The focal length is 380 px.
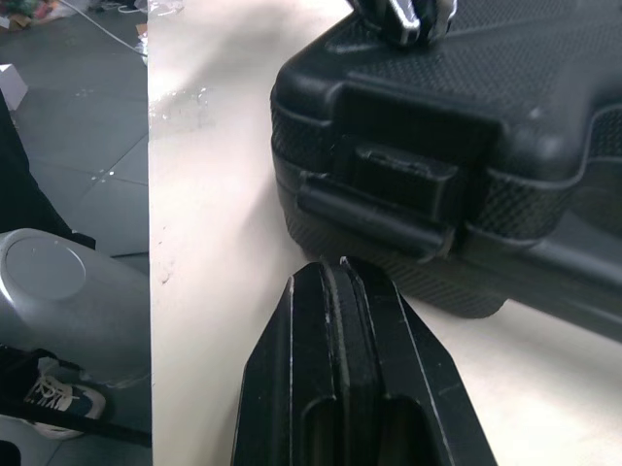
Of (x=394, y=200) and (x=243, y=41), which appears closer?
(x=394, y=200)

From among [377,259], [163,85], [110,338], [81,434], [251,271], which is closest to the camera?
[377,259]

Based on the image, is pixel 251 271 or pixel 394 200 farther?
pixel 251 271

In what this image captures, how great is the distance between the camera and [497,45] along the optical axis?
0.08 meters

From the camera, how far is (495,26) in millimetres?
89

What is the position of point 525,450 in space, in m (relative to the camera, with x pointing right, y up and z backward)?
(0.047, -0.048, -0.082)

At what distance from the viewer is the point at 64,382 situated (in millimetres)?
819

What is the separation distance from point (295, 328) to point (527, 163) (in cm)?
4.8

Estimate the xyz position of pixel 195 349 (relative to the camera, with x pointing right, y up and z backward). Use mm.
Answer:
(-32, -33, -109)

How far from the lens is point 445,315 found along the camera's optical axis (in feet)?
0.34

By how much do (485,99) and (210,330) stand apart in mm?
91

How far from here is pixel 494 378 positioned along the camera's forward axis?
3.66 inches

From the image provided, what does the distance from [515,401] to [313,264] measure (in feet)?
0.19

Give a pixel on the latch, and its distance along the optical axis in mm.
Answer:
[388,189], 80 mm

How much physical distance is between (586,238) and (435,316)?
1.75 inches

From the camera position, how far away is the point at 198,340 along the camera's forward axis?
11.1 centimetres

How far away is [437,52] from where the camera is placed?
3.19 inches

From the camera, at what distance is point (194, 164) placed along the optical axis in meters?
0.17
